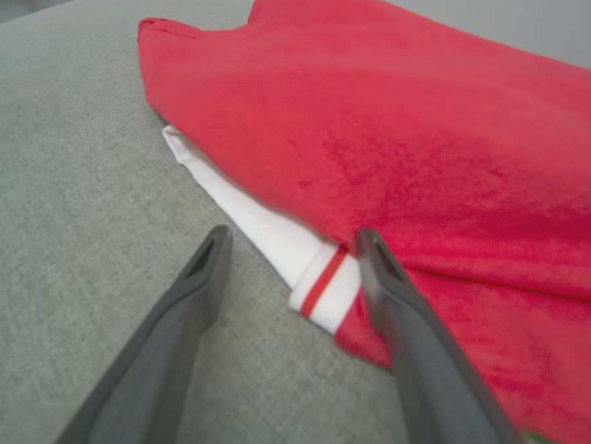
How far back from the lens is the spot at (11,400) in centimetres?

Approximately 8.6 cm.

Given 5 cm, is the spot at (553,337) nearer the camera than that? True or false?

False.

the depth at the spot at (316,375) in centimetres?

Approximately 9.2 cm.

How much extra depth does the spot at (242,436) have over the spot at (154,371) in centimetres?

Approximately 2.1 cm.

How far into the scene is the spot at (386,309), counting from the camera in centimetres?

Approximately 7.8 cm.

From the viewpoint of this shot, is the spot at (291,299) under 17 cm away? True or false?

True.

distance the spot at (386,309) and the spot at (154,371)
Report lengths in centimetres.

Approximately 5.3 cm.

